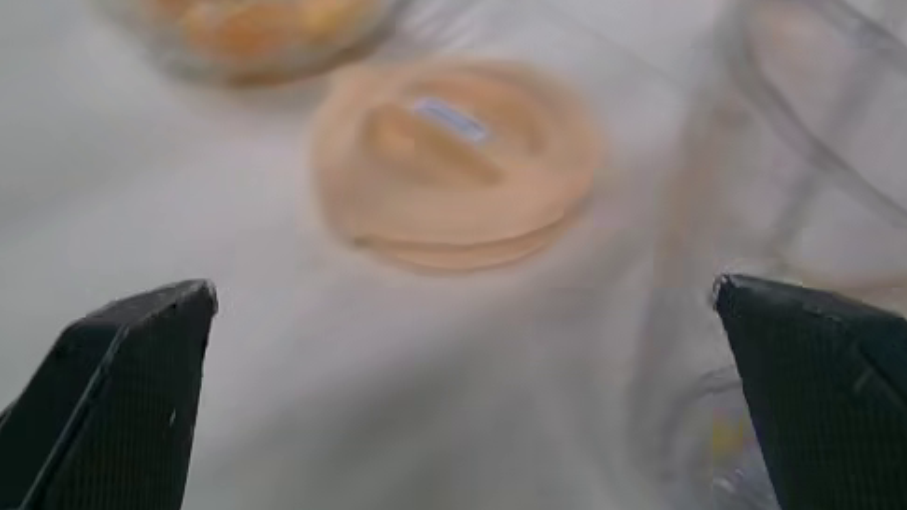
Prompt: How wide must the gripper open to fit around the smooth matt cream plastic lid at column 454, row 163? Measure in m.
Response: 0.132 m

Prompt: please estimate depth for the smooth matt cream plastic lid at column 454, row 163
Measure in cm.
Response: 32.8 cm

